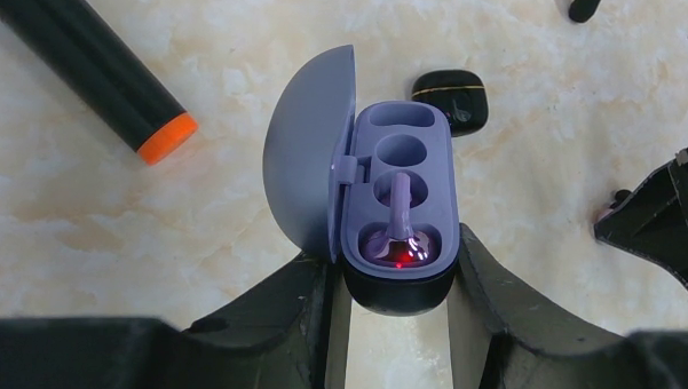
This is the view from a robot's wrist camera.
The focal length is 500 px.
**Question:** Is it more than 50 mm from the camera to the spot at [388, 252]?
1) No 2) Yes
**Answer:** 2

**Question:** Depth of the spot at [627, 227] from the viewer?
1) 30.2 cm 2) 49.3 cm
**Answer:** 1

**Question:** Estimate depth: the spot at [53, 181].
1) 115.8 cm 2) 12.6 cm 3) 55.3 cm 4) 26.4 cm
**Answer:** 4

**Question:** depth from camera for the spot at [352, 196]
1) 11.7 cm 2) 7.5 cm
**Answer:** 1

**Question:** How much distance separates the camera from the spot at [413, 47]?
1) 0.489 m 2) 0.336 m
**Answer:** 2

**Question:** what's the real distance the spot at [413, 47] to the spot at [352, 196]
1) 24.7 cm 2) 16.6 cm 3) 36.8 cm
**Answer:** 1

